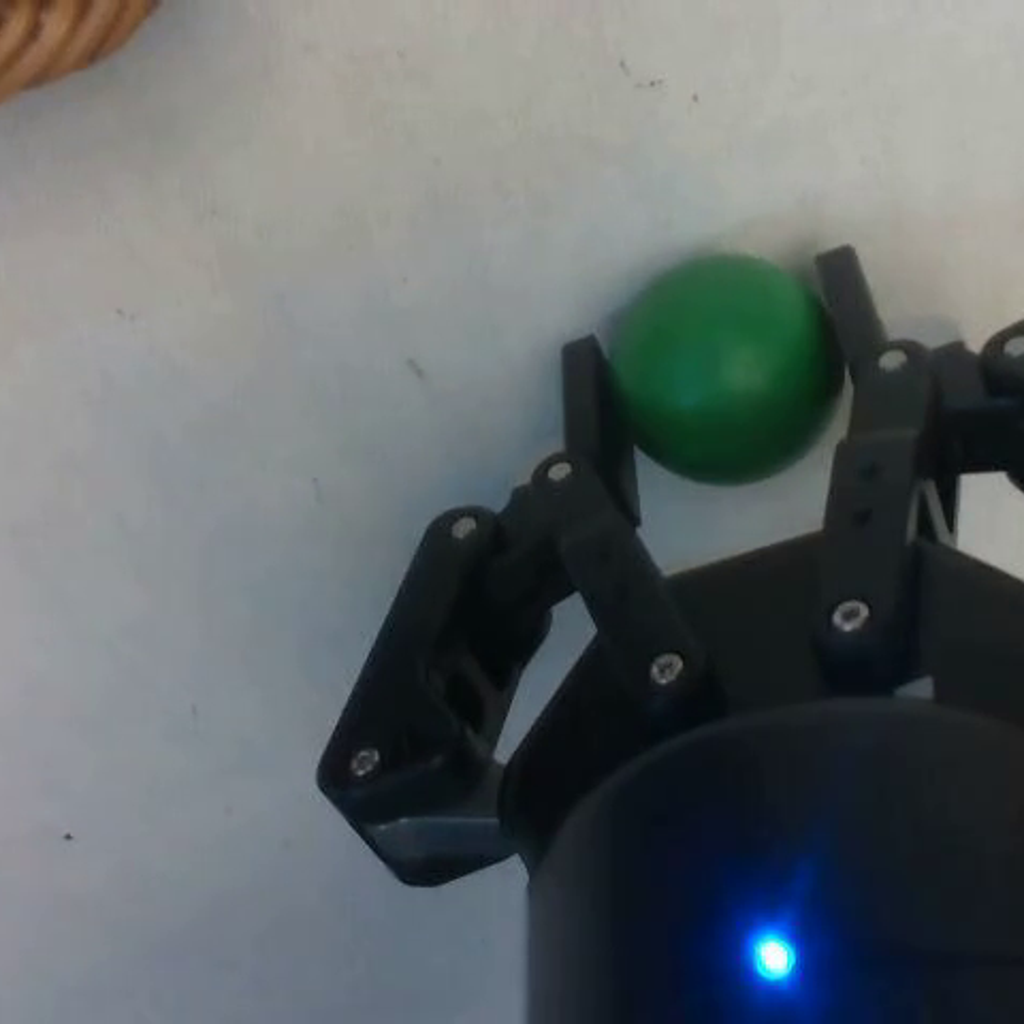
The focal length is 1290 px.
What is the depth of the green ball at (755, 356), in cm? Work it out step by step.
Actual size ≈ 3.9 cm
Edge pixels: (623, 407), (830, 329)
Apparent size = sqrt((830 - 623)^2 + (407 - 329)^2) = 221 px
Distance = focal length * actual size / apparent size = 1290 * 3.9 / 221 = 22.8 cm
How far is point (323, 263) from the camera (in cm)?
25.0
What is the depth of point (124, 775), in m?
0.33
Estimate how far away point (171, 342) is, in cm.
25.8
